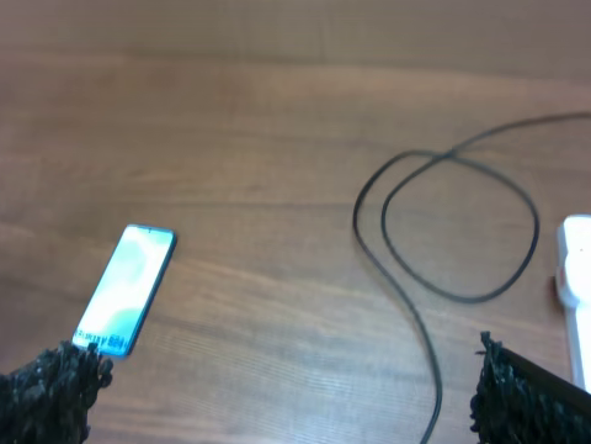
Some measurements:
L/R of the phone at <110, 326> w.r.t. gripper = left
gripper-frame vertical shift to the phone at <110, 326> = down 0.23 metres
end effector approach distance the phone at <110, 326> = 0.29 metres
